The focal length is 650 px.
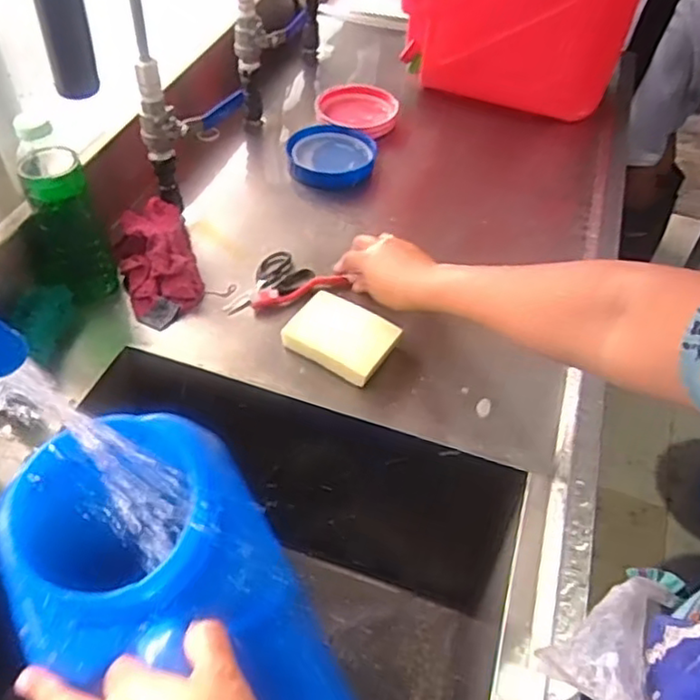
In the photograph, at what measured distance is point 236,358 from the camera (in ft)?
2.223

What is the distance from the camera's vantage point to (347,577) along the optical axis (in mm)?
872

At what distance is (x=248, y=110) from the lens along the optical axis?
3.056 ft

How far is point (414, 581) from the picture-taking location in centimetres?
86.8

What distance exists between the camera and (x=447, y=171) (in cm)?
87.4

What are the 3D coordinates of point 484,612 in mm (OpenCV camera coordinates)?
(166, 328, 832)

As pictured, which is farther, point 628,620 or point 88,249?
point 88,249

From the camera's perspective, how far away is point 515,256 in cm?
81.2

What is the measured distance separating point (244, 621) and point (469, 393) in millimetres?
348

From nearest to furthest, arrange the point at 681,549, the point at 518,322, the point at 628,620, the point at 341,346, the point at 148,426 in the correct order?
the point at 628,620 < the point at 148,426 < the point at 518,322 < the point at 341,346 < the point at 681,549

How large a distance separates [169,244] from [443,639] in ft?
1.919

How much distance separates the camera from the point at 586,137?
3.126ft

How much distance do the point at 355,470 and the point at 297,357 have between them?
244mm

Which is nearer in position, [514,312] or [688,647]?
[688,647]

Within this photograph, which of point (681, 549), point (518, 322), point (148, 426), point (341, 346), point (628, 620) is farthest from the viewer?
point (681, 549)

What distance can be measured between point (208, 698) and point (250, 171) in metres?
0.825

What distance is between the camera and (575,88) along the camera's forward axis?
1066 millimetres

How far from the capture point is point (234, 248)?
78.7 cm

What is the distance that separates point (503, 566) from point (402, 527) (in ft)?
0.440

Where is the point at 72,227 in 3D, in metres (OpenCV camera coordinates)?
(-0.284, -0.126, 0.654)

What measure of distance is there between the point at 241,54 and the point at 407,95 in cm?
29.3

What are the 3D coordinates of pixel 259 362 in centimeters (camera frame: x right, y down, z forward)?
(-9.5, 1.3, 67.3)
